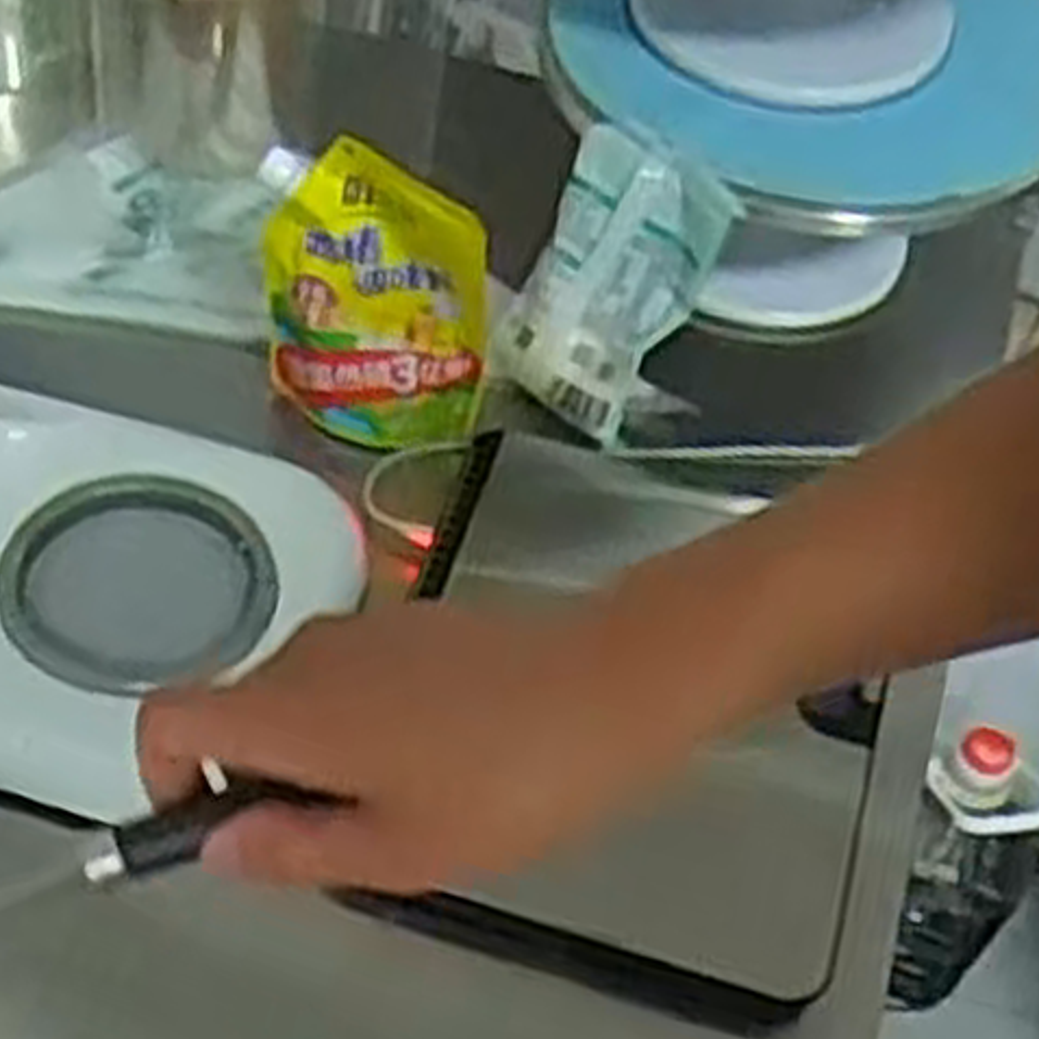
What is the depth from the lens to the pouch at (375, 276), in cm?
88.3
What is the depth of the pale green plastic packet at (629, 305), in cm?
91.0
